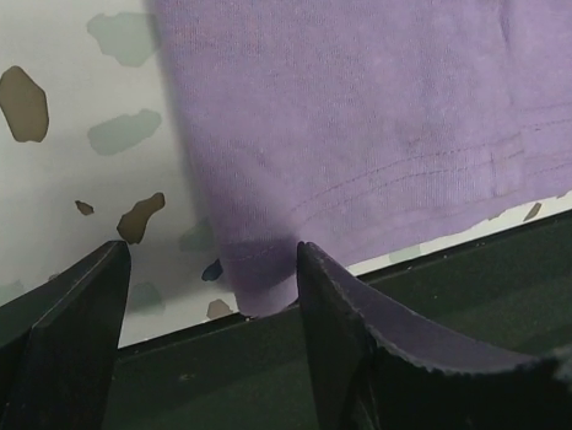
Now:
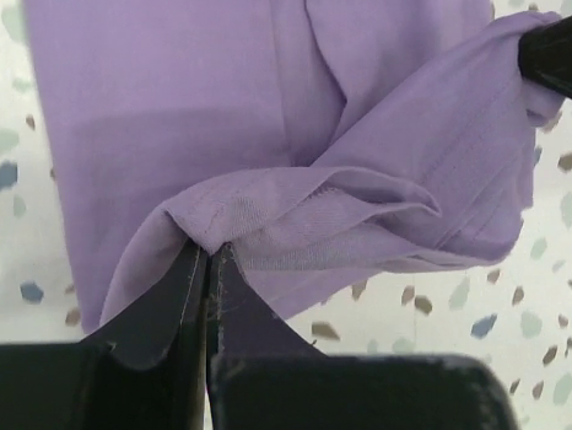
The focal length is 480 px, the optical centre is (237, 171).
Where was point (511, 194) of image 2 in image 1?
out of view
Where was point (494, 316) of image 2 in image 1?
out of view
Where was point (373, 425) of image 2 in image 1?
on the gripper
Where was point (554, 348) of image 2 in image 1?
out of view
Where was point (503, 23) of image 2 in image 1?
out of view
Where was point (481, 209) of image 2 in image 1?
out of view
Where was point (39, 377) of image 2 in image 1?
on the gripper
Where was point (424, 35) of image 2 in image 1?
out of view
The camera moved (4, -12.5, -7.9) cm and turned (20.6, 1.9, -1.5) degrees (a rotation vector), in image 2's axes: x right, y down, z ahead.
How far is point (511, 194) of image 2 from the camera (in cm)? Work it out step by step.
In image 1: out of view, so can't triangulate
Estimated depth ~ 21.6 cm
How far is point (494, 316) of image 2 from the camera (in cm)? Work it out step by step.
In image 1: out of view, so can't triangulate
Estimated depth ~ 28.1 cm
